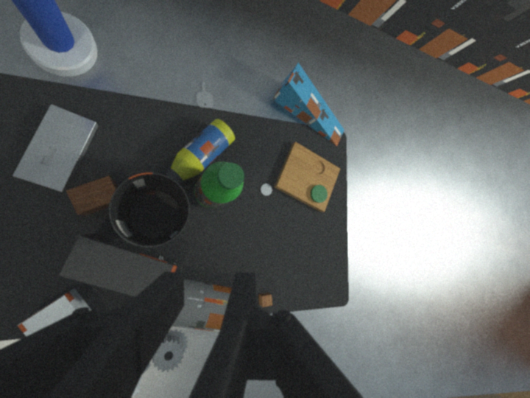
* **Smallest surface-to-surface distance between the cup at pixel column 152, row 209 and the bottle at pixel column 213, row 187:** 0.026 meters
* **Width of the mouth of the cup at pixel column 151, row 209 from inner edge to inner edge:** 0.082 meters
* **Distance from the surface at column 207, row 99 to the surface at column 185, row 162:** 0.137 meters
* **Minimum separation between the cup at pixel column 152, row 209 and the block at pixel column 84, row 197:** 0.010 meters
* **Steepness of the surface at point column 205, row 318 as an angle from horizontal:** 14 degrees
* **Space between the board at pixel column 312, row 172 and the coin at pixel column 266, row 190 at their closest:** 0.006 meters
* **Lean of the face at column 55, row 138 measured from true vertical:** 90 degrees
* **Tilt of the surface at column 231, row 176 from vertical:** 90 degrees
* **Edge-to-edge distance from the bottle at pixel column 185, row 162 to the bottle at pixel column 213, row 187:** 0.006 meters
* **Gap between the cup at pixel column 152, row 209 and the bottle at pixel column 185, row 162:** 0.013 meters
